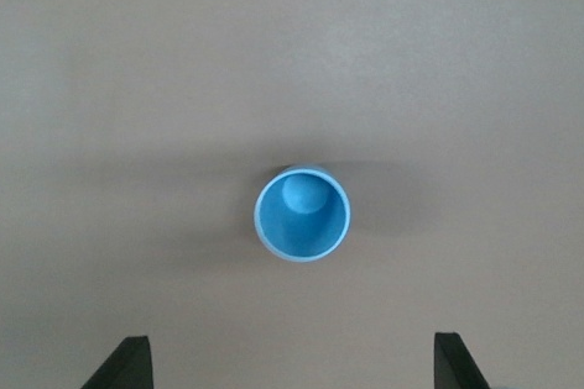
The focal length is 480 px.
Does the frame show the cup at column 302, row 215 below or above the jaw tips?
above
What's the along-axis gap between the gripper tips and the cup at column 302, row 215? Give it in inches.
12.8 in
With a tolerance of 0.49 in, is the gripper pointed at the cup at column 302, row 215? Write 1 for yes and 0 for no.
0
